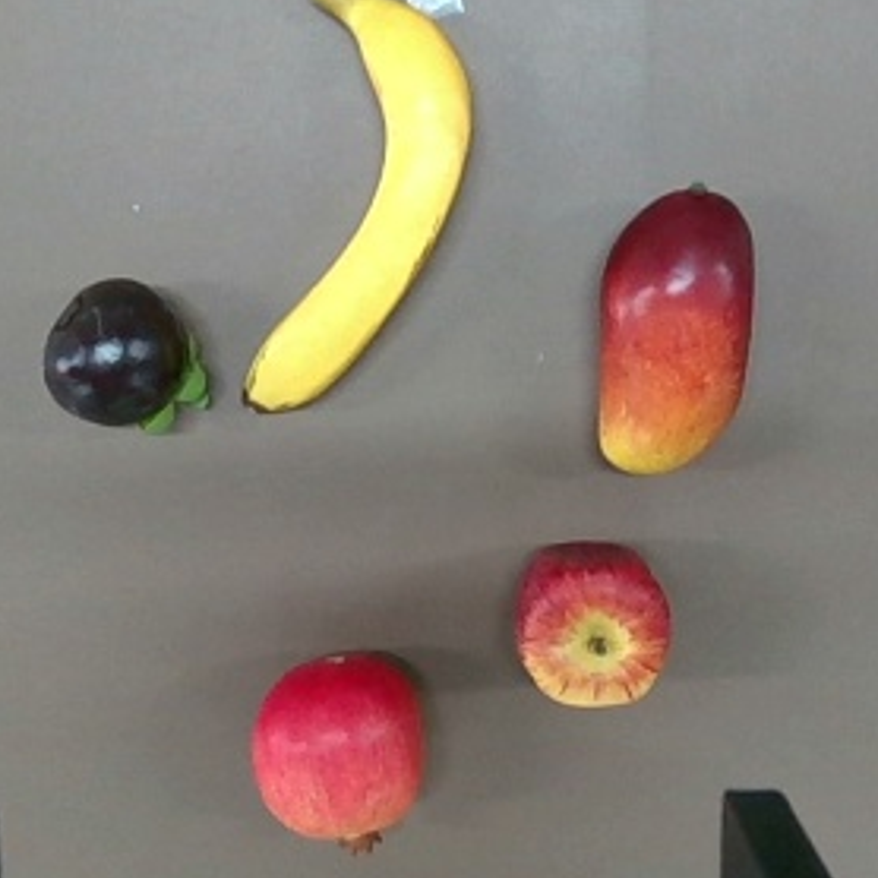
Operator: From the viewpoint of someone facing the lens, which side is the banana on when compared to the apple, right or left?
[1] left [2] right
Robot: 2
Operator: Scanning the photo from top to bottom, which of the apple or the banana would you reach last?
[1] the apple [2] the banana
Robot: 1
Operator: Would the horizontal pixel coordinate of the centre be smaller than that of the apple?
[1] yes [2] no
Robot: 1
Operator: Taking the top-left corner as the origin, which would have the maximum y pixel coordinate, the banana or the pomegranate?
[1] the pomegranate [2] the banana
Robot: 1
